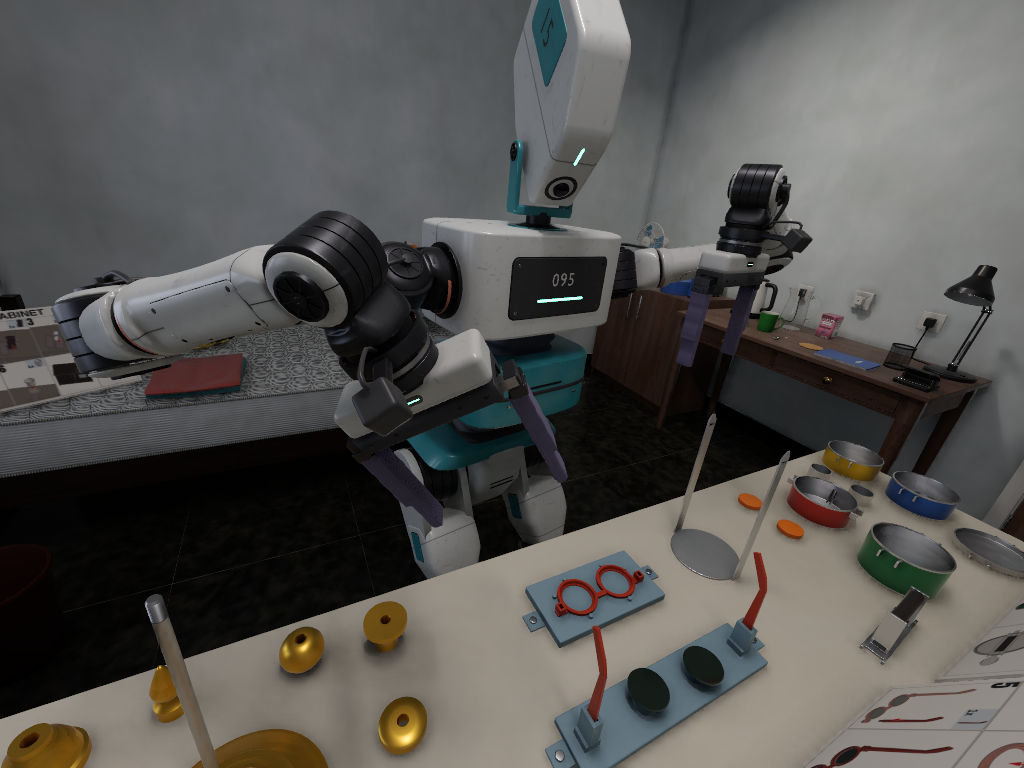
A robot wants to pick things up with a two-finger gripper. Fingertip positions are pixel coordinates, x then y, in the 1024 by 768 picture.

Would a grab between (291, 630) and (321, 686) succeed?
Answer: Yes

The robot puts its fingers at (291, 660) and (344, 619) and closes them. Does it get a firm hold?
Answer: No

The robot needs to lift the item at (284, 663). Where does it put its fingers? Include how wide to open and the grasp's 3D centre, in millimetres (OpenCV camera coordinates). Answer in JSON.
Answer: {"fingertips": [[269, 672], [335, 644]], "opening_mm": 67, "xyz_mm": [-236, 311, 486]}

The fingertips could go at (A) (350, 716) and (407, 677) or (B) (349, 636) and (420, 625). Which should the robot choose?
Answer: B

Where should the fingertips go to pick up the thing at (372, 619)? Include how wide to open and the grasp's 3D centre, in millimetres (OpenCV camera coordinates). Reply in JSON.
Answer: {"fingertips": [[355, 643], [415, 630]], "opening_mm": 69, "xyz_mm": [-152, 305, 516]}

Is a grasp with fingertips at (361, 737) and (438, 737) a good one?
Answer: Yes

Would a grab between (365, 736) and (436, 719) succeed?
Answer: Yes

